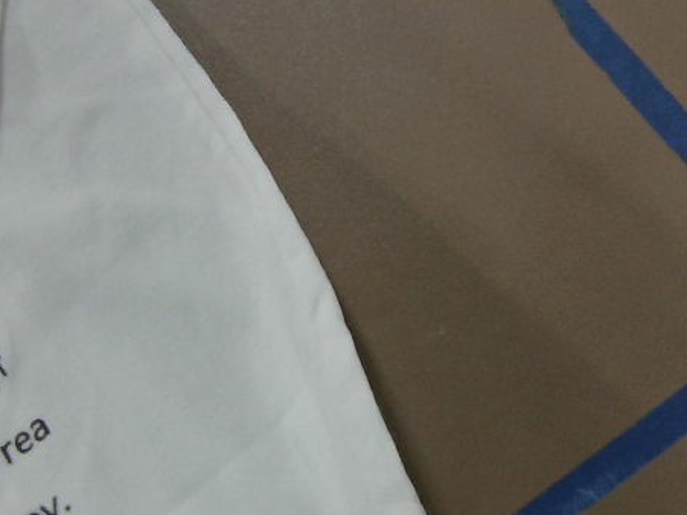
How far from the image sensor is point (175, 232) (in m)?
0.211

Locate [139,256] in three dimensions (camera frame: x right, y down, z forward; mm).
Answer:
(-61, 0, 212)

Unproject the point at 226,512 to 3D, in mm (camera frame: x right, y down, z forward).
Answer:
(-33, 72, 199)

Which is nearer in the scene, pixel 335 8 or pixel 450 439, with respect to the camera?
pixel 450 439

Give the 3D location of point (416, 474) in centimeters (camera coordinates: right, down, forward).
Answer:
(2.0, 6.0, 19.5)

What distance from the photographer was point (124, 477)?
205mm

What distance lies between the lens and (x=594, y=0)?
0.667ft

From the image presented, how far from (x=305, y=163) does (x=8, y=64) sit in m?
0.104

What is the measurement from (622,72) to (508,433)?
0.350 ft

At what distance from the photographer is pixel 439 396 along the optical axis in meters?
0.196

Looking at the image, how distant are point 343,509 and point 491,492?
4.1cm

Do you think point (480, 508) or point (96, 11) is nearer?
point (480, 508)

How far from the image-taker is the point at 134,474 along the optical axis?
0.672ft

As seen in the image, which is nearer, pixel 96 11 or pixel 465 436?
pixel 465 436

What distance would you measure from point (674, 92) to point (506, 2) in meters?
0.054

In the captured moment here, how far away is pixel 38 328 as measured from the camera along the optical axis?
0.706 ft

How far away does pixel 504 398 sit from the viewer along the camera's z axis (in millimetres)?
194

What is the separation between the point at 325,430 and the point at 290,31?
120 millimetres

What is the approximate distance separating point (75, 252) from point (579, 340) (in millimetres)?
150

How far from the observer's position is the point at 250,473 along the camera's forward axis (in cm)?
19.9

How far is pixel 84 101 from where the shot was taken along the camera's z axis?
0.222 meters
